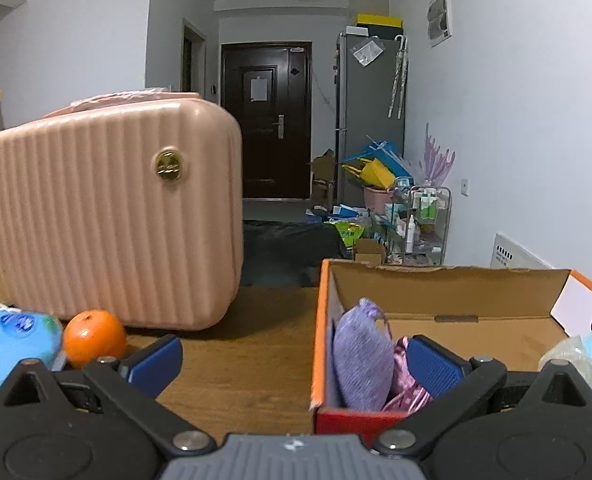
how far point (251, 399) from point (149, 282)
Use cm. 15.0 centimetres
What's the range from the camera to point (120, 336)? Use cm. 28.9 centimetres
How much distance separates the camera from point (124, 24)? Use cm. 205.5 centimetres
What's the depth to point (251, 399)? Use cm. 26.8 centimetres
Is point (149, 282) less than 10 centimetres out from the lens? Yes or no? no
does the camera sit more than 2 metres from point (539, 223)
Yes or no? no
